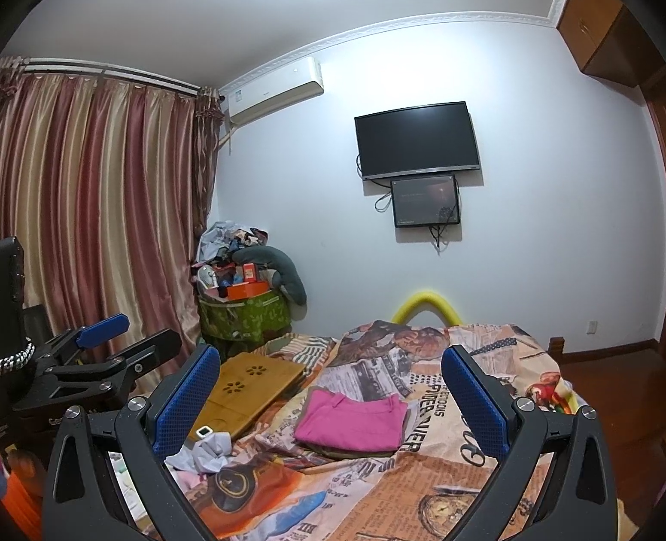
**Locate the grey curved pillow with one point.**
(285,273)

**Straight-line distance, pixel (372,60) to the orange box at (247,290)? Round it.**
185 cm

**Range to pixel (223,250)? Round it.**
197 cm

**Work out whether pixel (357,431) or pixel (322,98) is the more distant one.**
Pixel (322,98)

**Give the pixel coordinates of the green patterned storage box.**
(244,318)

